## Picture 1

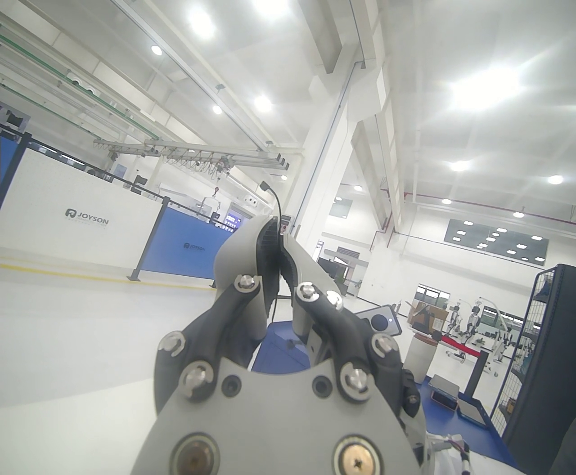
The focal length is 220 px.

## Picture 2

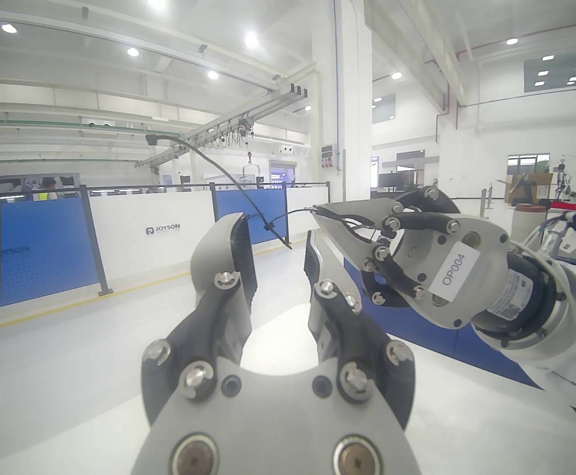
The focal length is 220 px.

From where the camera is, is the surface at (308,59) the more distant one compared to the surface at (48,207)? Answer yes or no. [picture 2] Yes.
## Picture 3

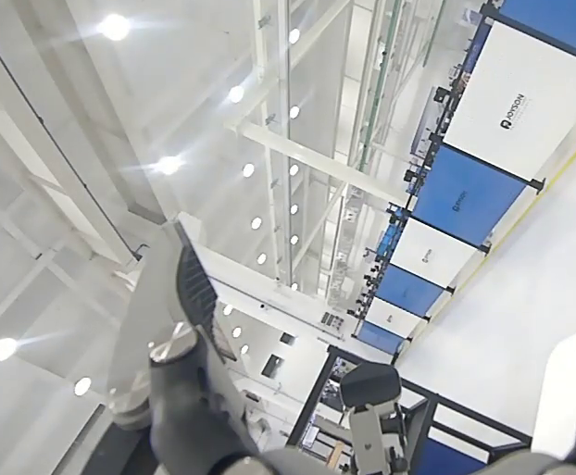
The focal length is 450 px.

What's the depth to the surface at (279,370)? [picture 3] Approximately 5.99 metres.
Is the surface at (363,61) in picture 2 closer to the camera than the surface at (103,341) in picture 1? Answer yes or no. No.
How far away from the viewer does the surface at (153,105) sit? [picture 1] Approximately 4.98 metres.
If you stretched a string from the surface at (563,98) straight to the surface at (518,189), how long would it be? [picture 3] Approximately 1.05 metres.
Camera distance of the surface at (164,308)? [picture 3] Approximately 0.10 metres.
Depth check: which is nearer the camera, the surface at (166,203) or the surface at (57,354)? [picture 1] The surface at (57,354).
